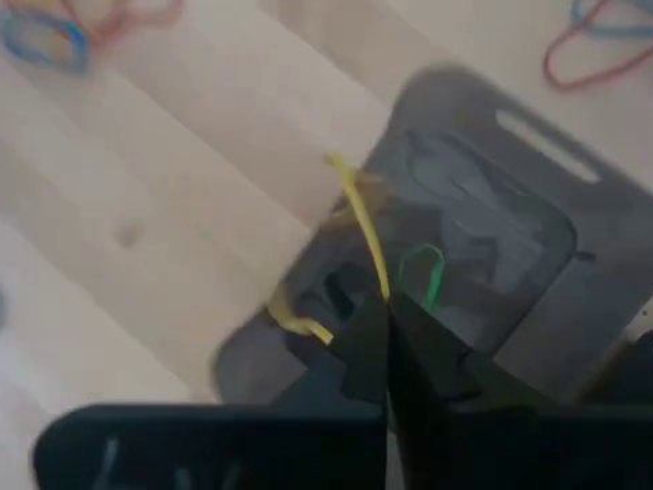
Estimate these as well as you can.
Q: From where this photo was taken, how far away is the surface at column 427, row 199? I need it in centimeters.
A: 27.3
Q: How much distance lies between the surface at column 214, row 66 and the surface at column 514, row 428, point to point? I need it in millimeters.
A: 305
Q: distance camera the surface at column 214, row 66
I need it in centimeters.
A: 29.8
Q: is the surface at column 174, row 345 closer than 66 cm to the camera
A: yes
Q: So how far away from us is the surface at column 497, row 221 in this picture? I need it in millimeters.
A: 265
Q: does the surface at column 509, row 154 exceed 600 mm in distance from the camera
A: no
